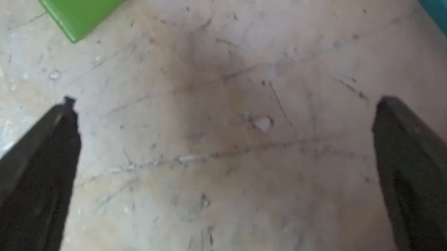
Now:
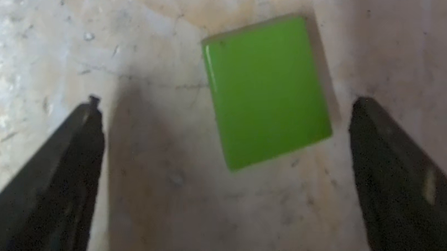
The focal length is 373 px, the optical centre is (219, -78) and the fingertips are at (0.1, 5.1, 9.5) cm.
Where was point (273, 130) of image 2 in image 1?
[91, 6]
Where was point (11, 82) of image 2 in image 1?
out of view
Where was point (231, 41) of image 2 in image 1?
out of view
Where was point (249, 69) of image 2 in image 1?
out of view
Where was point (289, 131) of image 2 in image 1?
[102, 1]
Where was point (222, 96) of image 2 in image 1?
[48, 3]
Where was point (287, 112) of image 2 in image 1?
out of view
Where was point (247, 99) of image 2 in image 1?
out of view
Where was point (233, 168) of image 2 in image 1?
[76, 41]
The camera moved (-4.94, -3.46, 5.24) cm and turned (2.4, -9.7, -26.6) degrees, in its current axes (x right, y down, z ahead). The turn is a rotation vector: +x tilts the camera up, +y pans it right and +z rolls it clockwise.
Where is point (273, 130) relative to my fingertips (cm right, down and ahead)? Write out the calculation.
Match in image 1: (91, 6)
Lens distortion: small
With the camera's turn undone = (91, 6) rotated by (-2.4, 9.7, 26.6) degrees = (130, -32)
Disparity in y = -32 - 130 = -162 px
Pixels from centre = -32 - (-78) = 46 px
Depth = (focal length * move down - pixels from centre * move ahead) / disparity = (373 * (-3.46) - 46 * 5.24) / (-162) = (-1290.58 - 241.04) / (-162) = -1531.62 / (-162) = 9.5 cm
Right of the camera ~ 1.3 cm
Down from the camera ~ 4.9 cm
Offset = (right, down, depth) - fingertips = (1.3, 4.9, 9.5) - (0.1, 5.1, 9.5) = (1.2, -0.2, 0.0) cm
If I closed now, would that point be between the fingertips? yes
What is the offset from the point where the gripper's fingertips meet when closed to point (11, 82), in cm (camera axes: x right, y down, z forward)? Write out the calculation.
Match in image 1: out of view, so can't triangulate
Depth ~ 10.7 cm
Right of the camera ~ -6.0 cm
Down from the camera ~ 4.3 cm
Offset = (right, down, depth) - fingertips = (-6.0, 4.3, 10.7) - (0.1, 5.1, 9.5) = (-6.1, -0.8, 1.2) cm
If I closed now, would that point be between the fingertips? no
